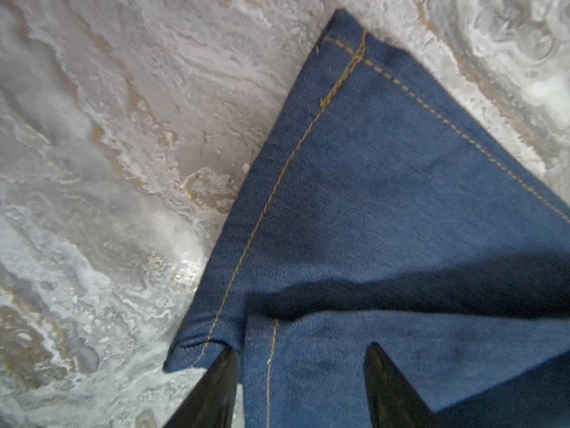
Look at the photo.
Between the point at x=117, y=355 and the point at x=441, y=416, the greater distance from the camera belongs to the point at x=441, y=416.
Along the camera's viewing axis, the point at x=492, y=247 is 12.6 centimetres out.
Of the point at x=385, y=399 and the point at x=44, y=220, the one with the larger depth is the point at x=44, y=220.
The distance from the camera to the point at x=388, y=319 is 12.7 centimetres.
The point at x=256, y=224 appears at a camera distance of 11.0 centimetres.
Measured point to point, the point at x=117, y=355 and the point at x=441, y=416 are 19.5 centimetres apart.
